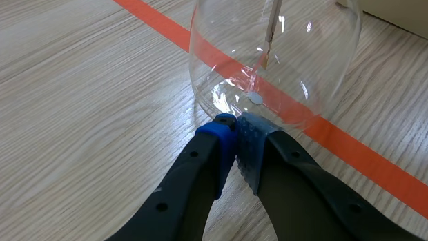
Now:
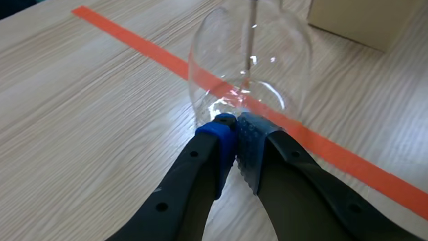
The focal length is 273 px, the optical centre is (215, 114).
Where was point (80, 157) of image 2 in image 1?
[43, 136]
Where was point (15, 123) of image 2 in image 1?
out of view
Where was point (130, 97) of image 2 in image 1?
[117, 66]
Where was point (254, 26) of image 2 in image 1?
out of view
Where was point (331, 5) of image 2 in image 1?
out of view
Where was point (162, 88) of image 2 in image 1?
[157, 60]
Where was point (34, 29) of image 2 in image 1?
out of view
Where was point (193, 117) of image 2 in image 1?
[192, 98]
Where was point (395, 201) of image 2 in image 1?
out of view
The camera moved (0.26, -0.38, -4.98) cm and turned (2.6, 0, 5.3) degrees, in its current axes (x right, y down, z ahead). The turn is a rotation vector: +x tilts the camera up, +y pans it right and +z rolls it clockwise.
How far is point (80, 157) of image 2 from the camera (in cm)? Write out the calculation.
Match in image 1: (43, 136)
Lens distortion: small
With the camera's turn undone = (43, 136) rotated by (-2.6, 0, -5.3) degrees = (45, 164)
Shift in x = 45 - 80 = -35 px
Pixels from centre = 45 - 215 = -170 px
Depth = (focal length * move right - pixels from centre * move ahead) / shift = (273 * 0.26 - (-170) * (-4.98)) / (-35) = (70.98 - 846.6) / (-35) = -775.62 / (-35) = 22.2 cm
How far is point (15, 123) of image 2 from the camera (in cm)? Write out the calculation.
Match in image 1: out of view, so can't triangulate
Estimated depth: about 24.9 cm
